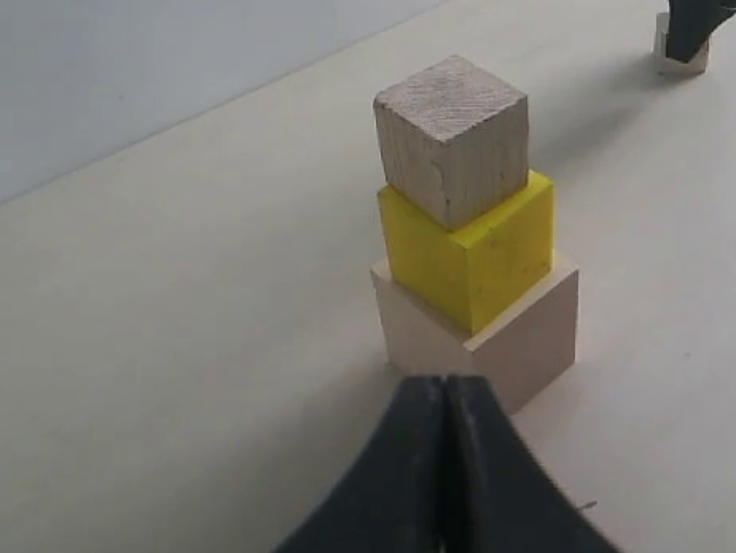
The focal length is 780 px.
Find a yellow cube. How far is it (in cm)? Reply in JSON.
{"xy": [472, 270], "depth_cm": 35.1}
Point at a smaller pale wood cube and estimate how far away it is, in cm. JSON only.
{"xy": [451, 125], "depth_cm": 32.1}
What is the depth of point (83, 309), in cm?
53.0
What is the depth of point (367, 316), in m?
0.502
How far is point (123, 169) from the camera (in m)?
0.647
